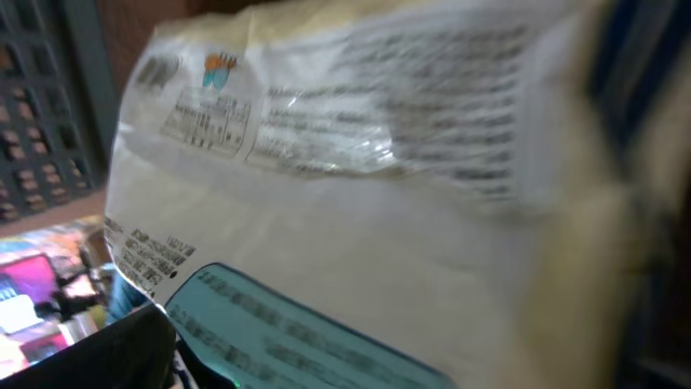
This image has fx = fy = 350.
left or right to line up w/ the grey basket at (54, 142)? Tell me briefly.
Left!

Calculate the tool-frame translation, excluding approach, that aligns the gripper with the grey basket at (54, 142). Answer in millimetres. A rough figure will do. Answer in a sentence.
It's 287 mm to the left and 25 mm down in the gripper's frame.

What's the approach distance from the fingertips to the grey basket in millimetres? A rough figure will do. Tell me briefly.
About 260 mm along the axis.

